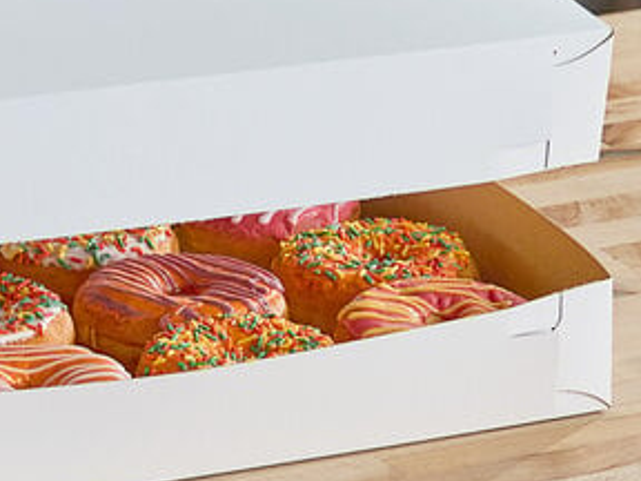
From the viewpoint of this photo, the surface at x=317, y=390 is 183 centimeters away.
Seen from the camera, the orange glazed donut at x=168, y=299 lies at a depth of 191 centimeters.
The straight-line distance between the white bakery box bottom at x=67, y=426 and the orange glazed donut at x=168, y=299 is 13 centimeters.
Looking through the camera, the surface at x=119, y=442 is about 181 centimeters away.
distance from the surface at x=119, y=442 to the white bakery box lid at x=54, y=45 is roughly 19 centimeters
